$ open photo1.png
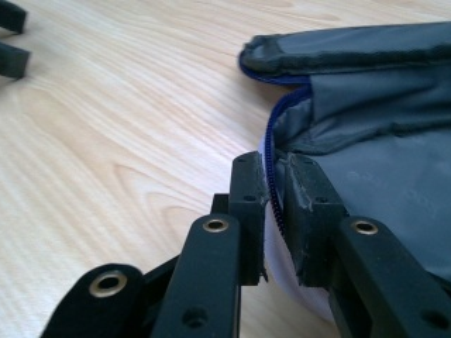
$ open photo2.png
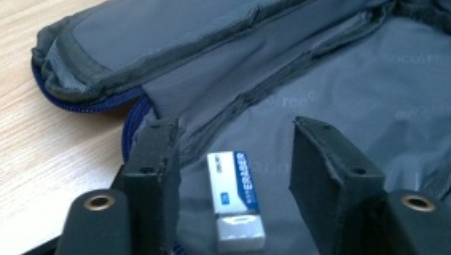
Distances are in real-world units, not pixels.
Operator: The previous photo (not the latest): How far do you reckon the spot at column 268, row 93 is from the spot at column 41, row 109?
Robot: 16.2 cm
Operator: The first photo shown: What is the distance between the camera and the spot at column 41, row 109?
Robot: 22.7 cm
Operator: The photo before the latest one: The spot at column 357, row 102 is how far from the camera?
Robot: 17.6 cm
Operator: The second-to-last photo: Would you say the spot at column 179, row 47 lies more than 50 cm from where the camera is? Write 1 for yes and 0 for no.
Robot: 0
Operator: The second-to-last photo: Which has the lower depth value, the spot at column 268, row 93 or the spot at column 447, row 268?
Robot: the spot at column 447, row 268
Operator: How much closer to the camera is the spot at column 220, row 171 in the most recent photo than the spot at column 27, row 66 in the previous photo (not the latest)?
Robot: 11.4 cm
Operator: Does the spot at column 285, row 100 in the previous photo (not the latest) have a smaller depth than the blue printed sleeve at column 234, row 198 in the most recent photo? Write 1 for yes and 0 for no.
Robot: 0
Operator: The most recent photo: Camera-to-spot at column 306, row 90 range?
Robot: 19.1 cm
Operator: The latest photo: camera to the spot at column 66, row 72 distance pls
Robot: 16.1 cm
